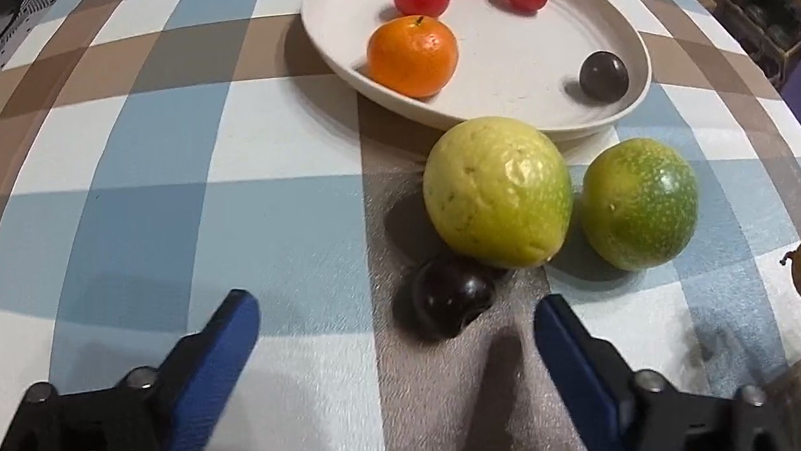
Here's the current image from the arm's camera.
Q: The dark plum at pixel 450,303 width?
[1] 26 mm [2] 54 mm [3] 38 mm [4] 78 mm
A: [1] 26 mm
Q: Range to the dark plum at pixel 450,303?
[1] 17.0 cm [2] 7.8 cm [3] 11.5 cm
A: [3] 11.5 cm
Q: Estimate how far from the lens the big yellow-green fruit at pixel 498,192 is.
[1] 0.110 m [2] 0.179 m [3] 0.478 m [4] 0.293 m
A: [1] 0.110 m
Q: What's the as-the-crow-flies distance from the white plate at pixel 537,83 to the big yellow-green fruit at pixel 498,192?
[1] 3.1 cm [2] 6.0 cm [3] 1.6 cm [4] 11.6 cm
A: [4] 11.6 cm
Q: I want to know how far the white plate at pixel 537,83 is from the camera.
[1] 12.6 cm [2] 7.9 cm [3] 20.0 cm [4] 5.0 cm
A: [3] 20.0 cm
